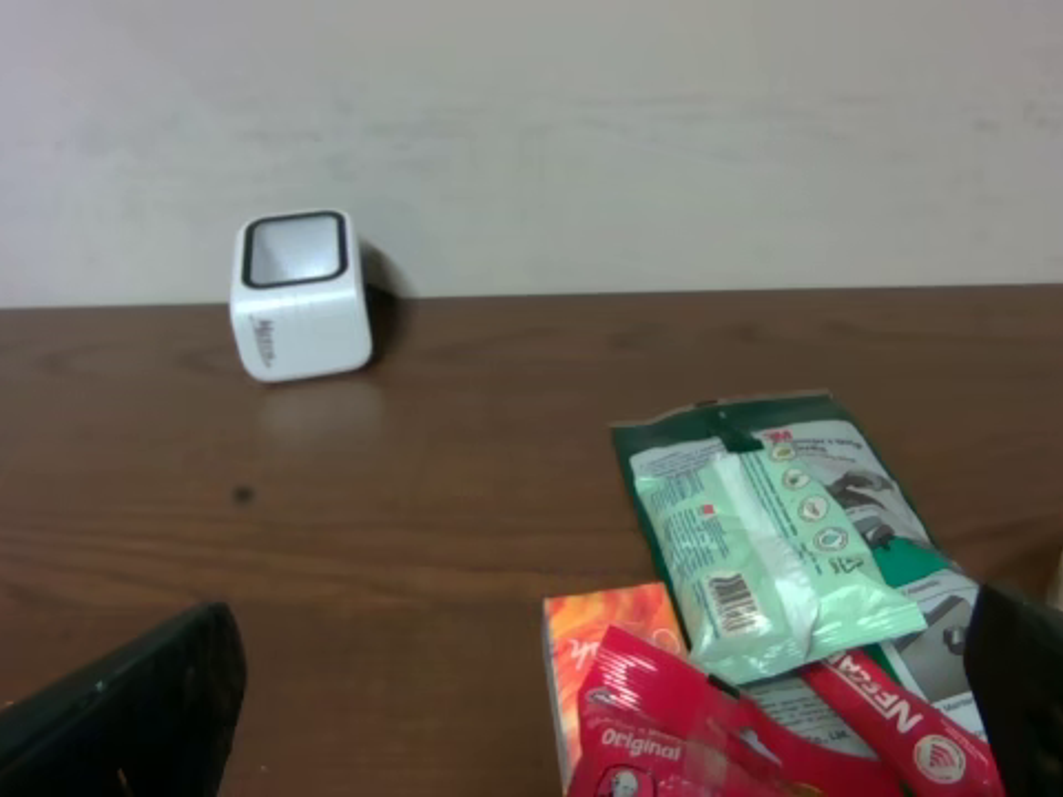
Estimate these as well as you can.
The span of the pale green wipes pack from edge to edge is eight centimetres.
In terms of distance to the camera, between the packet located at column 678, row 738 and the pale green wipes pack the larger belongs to the pale green wipes pack.
